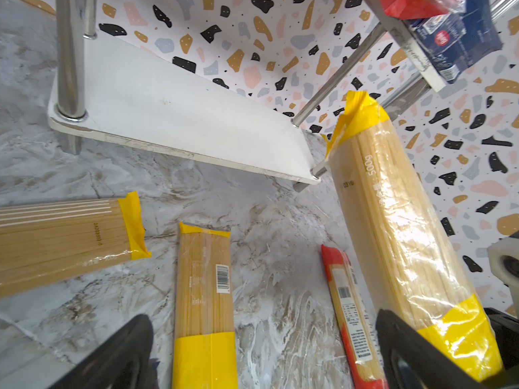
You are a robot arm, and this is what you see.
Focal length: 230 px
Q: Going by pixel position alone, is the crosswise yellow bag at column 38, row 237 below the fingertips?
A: no
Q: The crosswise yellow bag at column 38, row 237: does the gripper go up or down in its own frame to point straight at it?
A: down
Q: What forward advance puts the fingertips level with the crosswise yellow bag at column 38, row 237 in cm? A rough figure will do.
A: 13 cm
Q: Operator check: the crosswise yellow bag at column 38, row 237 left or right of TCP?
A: left
